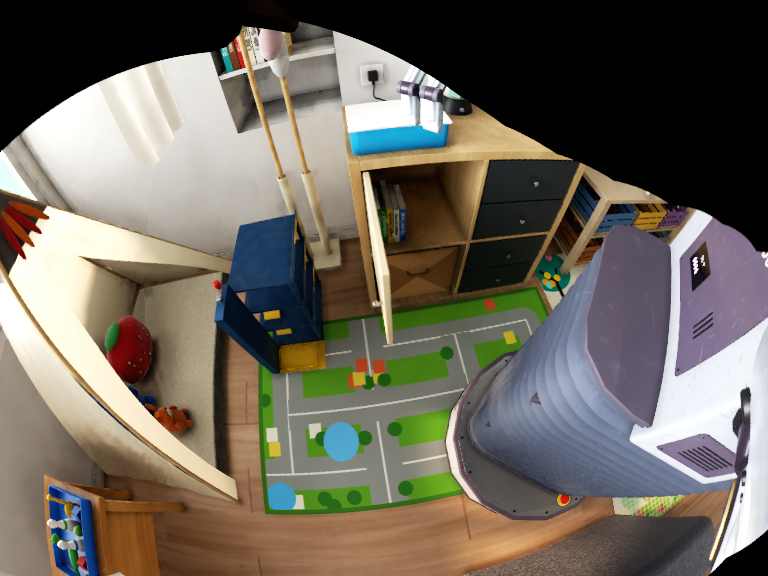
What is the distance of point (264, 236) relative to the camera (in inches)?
40.98

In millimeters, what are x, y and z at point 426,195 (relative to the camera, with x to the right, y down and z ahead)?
(174, -379, 1204)

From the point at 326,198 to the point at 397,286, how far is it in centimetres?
53.8

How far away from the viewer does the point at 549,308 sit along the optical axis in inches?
52.16

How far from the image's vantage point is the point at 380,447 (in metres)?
1.04

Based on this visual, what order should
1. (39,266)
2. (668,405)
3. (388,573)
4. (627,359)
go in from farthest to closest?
(388,573) → (39,266) → (627,359) → (668,405)

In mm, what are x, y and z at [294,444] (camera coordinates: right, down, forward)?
(-350, 612, 1051)

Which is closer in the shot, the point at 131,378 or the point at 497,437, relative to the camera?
the point at 497,437

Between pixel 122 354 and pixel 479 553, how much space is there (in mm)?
1653

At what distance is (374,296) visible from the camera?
126.9 centimetres

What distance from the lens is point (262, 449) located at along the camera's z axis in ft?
3.40

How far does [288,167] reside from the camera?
3.924 ft

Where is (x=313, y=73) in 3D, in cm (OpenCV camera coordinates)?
(-31.8, -96.8, 111.6)

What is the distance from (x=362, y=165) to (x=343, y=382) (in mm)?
838

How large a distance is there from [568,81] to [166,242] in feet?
4.66

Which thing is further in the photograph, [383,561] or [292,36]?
[292,36]

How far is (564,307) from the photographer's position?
1.541 ft

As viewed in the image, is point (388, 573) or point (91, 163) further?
point (91, 163)

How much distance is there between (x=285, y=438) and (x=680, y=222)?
238.0cm

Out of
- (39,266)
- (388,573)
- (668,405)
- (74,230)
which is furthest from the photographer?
(388,573)

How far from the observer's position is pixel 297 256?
3.810ft

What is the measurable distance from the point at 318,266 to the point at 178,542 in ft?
4.96

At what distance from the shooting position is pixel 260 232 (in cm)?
105.4
